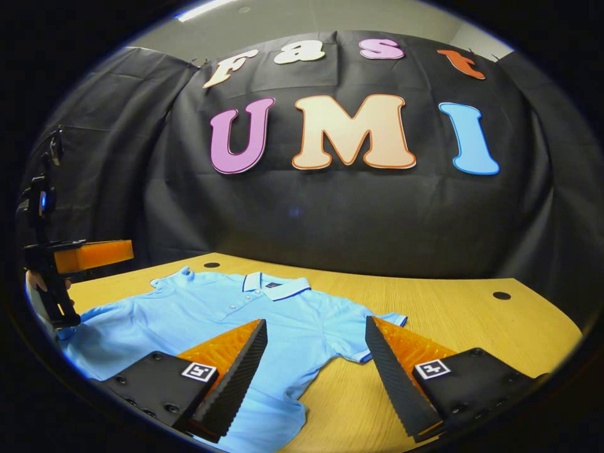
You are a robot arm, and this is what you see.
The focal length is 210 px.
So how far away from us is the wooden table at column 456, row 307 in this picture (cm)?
30.2
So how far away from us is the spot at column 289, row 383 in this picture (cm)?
16.6
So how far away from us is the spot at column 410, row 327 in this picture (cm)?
27.2
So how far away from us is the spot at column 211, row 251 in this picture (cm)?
77.8
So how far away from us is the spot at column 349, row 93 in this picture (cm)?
52.5
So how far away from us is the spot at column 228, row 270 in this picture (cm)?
59.6
